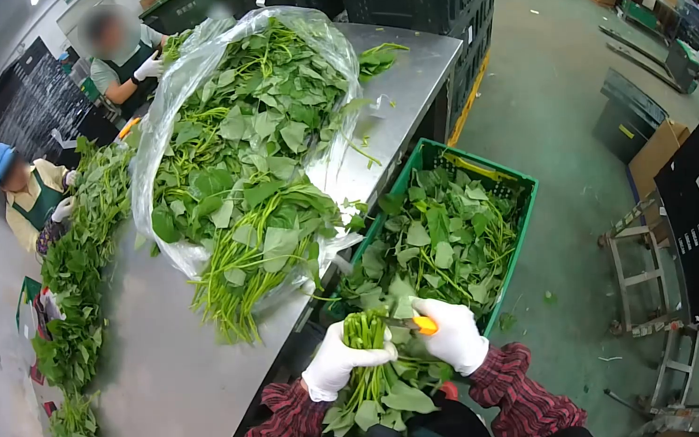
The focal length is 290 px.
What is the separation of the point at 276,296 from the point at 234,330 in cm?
10.3

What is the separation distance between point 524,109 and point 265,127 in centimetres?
171.0

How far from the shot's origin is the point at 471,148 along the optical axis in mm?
1489

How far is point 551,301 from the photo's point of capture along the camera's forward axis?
43.79 inches

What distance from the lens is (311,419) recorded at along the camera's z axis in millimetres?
299

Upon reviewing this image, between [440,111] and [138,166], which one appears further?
[440,111]

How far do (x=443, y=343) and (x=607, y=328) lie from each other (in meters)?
1.363

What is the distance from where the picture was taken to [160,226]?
521mm

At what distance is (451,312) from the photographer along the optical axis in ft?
1.094

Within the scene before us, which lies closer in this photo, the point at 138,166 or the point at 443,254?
the point at 138,166

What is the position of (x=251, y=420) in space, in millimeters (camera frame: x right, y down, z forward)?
(-190, 377, 422)

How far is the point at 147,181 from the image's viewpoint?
0.532 metres

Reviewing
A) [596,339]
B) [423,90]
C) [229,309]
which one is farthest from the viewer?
[596,339]

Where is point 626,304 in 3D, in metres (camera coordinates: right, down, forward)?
(1.321, 0.410, 0.847)

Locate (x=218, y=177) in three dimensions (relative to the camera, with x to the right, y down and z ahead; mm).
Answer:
(-277, -86, 559)

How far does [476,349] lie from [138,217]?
704 mm

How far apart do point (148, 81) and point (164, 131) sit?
882 mm

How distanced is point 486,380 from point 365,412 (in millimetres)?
158

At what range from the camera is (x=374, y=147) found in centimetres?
61.7

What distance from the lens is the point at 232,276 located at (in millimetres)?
436

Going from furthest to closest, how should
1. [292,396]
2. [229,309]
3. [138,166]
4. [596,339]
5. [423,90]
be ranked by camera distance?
[596,339], [423,90], [138,166], [229,309], [292,396]

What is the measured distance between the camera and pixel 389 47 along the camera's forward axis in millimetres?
773

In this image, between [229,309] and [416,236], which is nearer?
[229,309]
